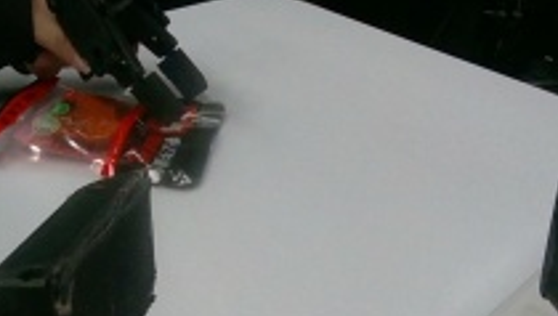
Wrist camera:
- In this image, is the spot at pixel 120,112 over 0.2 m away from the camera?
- Yes.
